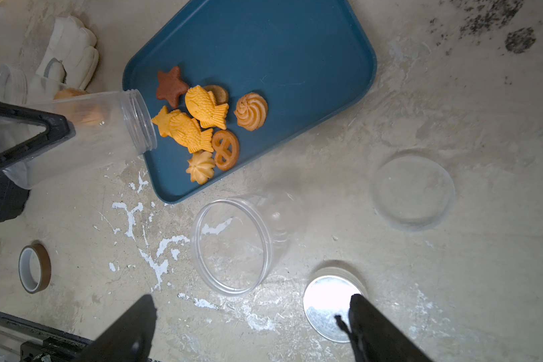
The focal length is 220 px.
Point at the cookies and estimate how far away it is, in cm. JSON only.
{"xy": [203, 106], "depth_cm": 26.8}
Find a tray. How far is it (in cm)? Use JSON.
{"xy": [278, 32], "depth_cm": 26.1}
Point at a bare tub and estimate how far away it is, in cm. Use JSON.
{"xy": [232, 244], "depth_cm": 15.7}
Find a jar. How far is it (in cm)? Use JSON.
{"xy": [104, 126], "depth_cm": 21.3}
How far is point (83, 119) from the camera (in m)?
0.205
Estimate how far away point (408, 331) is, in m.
0.213
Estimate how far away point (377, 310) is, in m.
0.082
